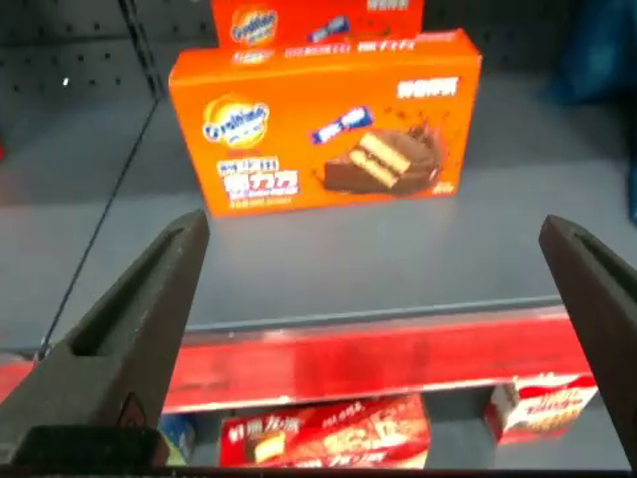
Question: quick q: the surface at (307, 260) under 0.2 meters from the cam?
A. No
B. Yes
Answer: A

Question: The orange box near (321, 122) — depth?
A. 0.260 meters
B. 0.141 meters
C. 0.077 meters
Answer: A

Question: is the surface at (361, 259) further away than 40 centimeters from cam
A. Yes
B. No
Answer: B

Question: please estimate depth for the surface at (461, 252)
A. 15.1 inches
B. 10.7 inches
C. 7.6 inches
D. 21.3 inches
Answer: B

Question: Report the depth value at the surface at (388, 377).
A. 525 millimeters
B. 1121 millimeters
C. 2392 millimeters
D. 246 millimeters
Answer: D

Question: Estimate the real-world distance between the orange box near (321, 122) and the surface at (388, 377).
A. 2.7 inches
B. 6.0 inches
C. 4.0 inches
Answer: B

